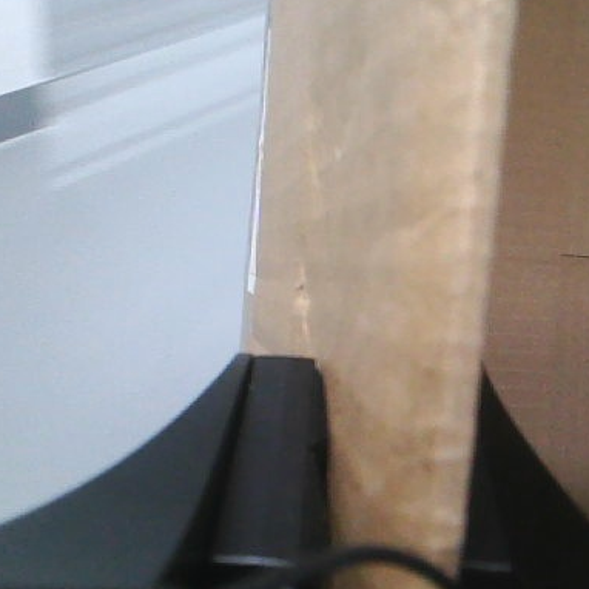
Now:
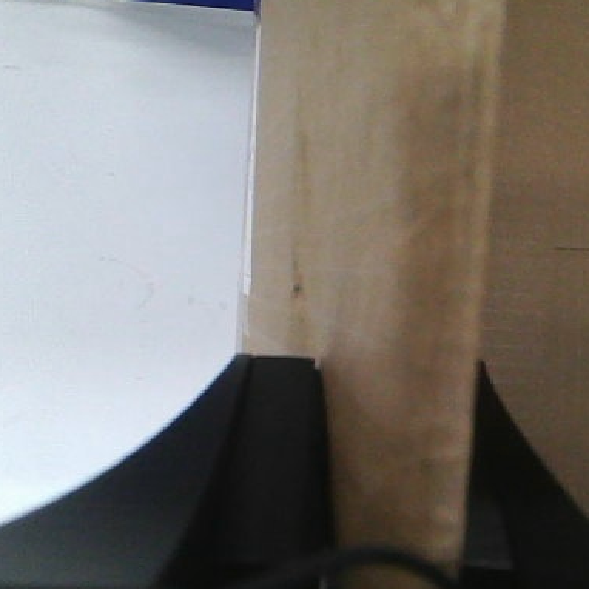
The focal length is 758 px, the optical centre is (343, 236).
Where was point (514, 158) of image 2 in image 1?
[527, 164]
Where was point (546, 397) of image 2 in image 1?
[553, 404]
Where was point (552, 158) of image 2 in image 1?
[565, 165]
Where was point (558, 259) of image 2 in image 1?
[569, 267]
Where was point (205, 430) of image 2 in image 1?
on the gripper
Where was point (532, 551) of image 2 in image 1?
on the gripper
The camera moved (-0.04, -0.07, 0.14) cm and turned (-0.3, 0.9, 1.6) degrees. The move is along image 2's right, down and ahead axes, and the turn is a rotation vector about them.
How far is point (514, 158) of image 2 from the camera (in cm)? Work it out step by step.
In image 1: (527, 164)
Lens distortion: small
With the camera's turn undone = (527, 164) rotated by (0.3, -0.9, -1.6) degrees = (512, 155)
Shift in y = 155 − 158 = -3 px, too small to triangulate
Estimated depth ≈ 35.6 cm
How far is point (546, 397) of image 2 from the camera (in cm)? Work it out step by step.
In image 1: (553, 404)
Lens distortion: small
With the camera's turn undone = (553, 404) rotated by (0.3, -0.9, -1.6) degrees = (545, 393)
Shift in y = 393 − 397 = -4 px, too small to triangulate
Estimated depth ≈ 34.2 cm
